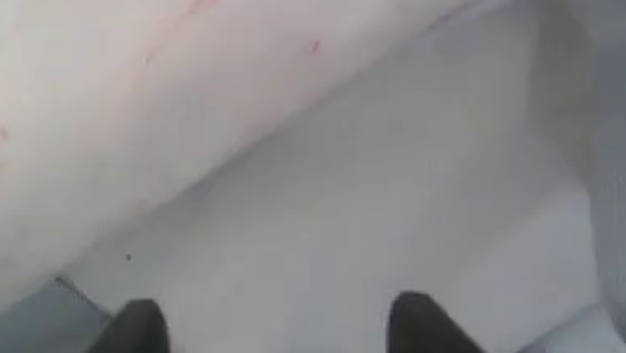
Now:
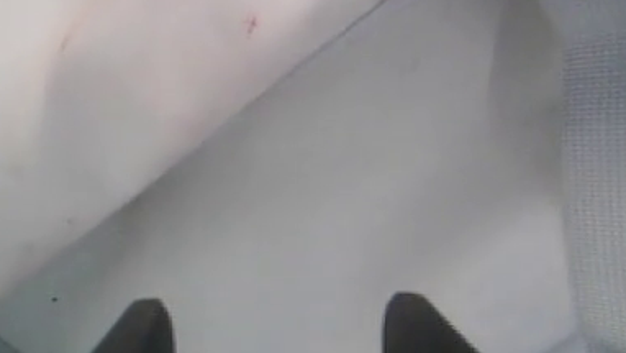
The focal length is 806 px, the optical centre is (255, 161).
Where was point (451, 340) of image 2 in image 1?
on the gripper
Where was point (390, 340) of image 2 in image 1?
on the gripper
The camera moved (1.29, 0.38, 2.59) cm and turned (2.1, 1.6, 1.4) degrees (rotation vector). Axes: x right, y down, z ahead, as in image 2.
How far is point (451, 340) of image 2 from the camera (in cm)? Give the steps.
Match in image 1: it moves with the camera, so can't triangulate
Depth by eye ≈ 10.3 cm
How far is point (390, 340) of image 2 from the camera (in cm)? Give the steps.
Match in image 1: it moves with the camera, so can't triangulate
Depth by eye ≈ 10.9 cm
